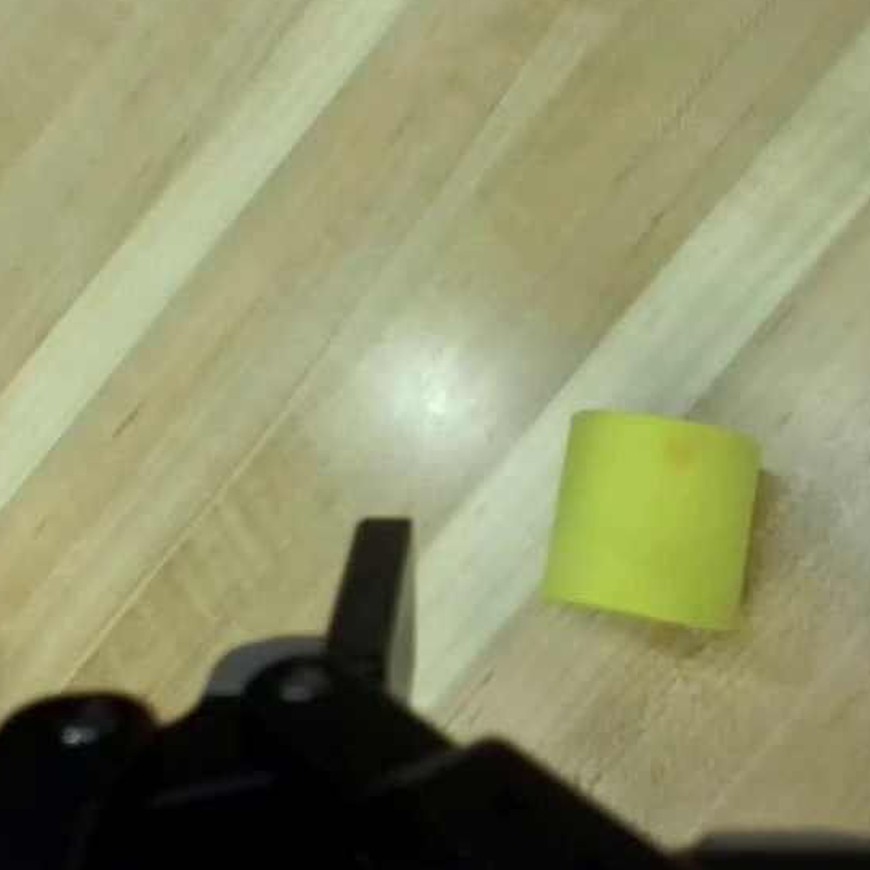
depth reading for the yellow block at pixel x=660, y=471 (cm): 21.3
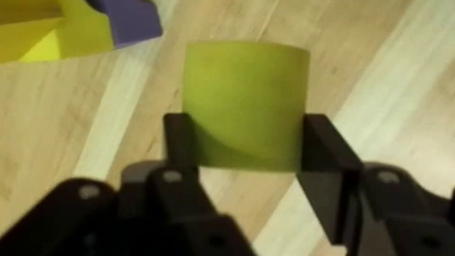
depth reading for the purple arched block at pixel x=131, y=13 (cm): 30.4
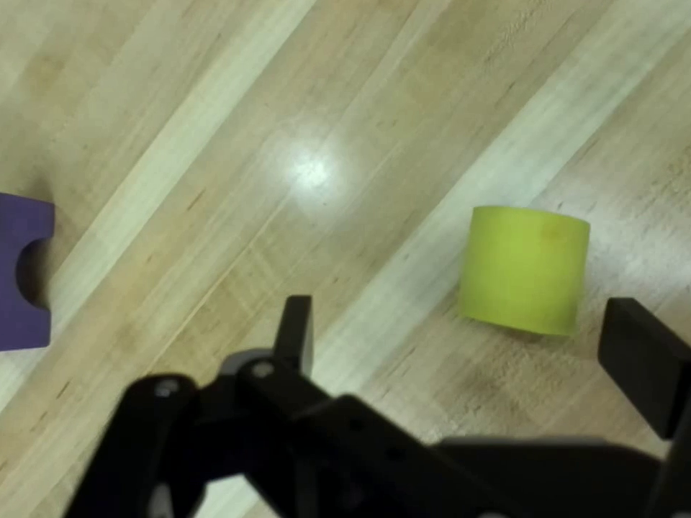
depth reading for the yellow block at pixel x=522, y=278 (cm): 15.9
